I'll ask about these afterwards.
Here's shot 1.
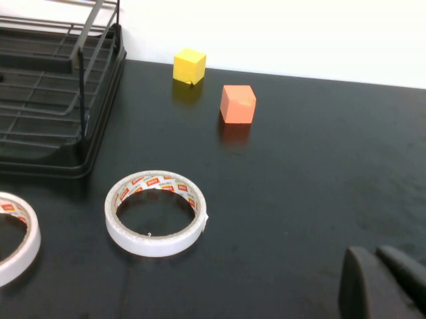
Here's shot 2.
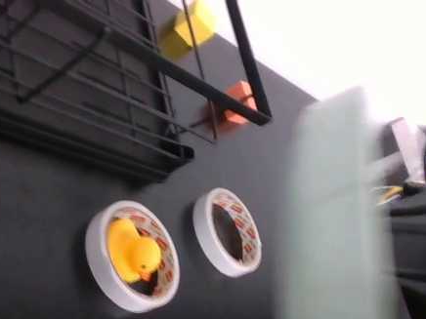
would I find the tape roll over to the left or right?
left
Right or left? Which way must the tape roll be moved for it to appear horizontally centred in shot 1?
right
